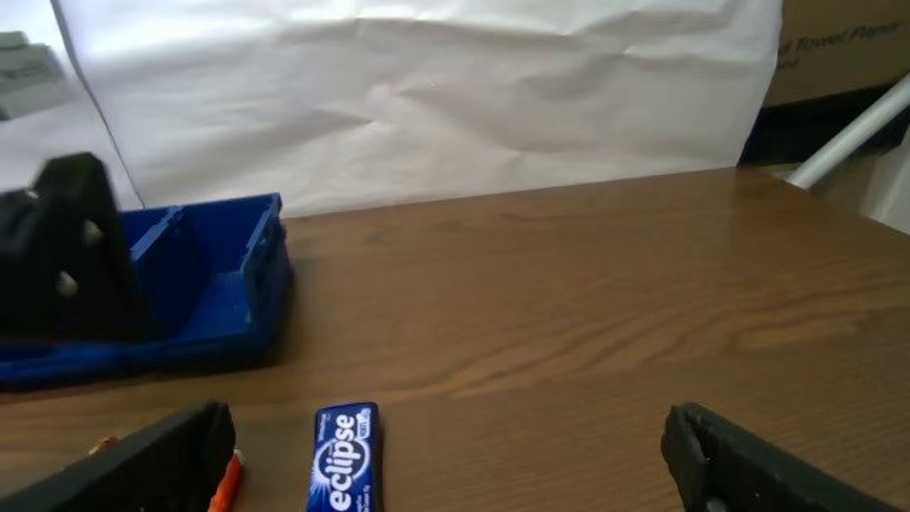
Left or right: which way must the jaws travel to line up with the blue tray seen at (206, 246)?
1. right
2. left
2.

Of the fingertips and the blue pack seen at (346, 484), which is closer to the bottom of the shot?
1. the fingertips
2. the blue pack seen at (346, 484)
2.

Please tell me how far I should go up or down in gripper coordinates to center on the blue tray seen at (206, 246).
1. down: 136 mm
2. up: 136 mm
1.

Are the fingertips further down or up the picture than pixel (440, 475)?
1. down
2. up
2.

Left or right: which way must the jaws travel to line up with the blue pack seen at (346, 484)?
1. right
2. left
2.

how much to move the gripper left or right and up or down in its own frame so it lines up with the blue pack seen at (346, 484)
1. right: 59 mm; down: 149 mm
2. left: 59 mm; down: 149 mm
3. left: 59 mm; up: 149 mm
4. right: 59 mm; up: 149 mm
2.

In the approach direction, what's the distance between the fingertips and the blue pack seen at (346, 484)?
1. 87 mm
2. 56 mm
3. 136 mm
1.

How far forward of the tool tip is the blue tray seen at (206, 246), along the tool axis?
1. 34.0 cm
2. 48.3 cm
1.

